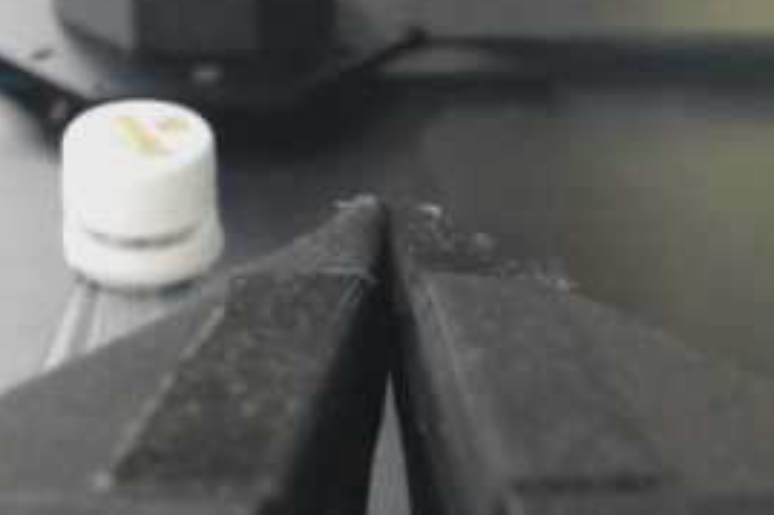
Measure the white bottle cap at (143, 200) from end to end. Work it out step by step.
True span ~ 3.9 cm
Opposite edges: (143, 102), (143, 289)
Span in pixels = 289 - 102 = 187 px
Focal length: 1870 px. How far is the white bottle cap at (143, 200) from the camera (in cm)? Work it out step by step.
Depth = focal length * true span / span in pixels = 1870 * 3.9 / 187 = 39.0 cm
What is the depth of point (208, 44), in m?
0.796
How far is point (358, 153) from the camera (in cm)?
78.4
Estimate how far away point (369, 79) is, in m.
0.840
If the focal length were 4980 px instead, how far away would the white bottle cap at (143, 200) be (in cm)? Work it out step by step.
Depth = focal length * true span / span in pixels = 4980 * 3.9 / 187 = 103.9 cm
